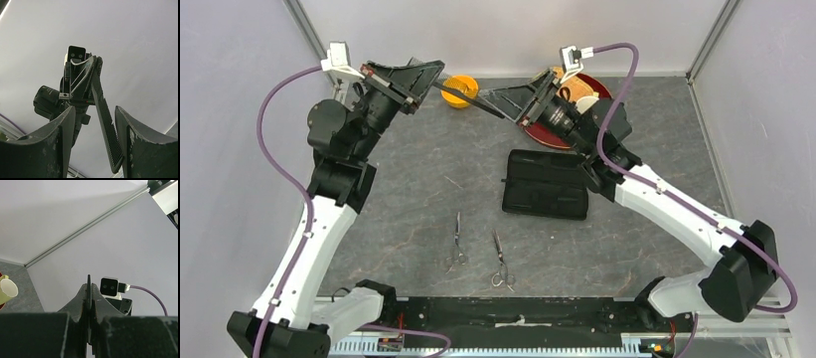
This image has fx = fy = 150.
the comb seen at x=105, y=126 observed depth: 14 cm
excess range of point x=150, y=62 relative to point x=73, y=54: 34 cm
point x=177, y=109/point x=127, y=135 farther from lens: point x=177, y=109
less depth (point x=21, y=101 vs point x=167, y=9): point x=167, y=9
